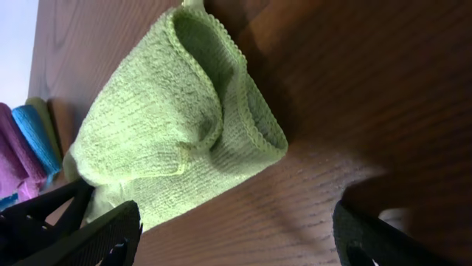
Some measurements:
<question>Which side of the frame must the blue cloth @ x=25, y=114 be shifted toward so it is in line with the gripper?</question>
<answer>right</answer>
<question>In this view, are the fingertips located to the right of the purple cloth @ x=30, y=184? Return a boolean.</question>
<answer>true</answer>
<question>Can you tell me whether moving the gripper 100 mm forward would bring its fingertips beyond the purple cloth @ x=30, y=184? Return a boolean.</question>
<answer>false</answer>
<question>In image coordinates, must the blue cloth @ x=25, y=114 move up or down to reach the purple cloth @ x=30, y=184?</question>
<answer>down</answer>
